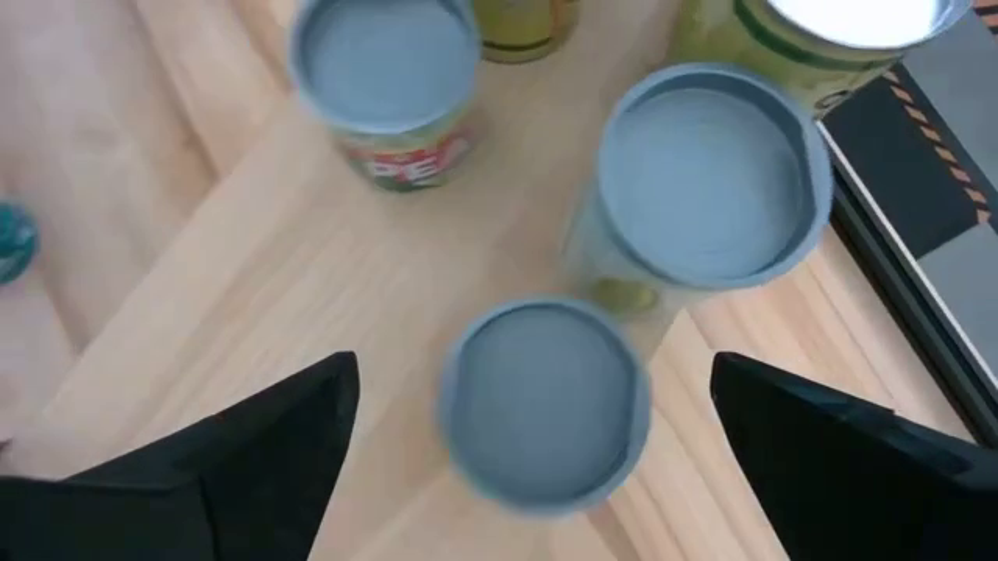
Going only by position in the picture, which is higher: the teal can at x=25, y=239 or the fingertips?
In the picture, the teal can at x=25, y=239 appears higher than the fingertips.
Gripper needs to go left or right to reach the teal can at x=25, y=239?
From what I can see, left.
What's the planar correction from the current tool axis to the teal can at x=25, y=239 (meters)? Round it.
It's 0.34 m left and 0.04 m down.
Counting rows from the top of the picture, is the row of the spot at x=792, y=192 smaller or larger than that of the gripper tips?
The row number is smaller for the spot at x=792, y=192.
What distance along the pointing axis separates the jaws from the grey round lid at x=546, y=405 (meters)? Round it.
I'd say 0.04 m.
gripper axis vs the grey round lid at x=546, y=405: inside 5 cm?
Yes.
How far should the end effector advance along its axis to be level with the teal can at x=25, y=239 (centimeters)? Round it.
24 cm more.
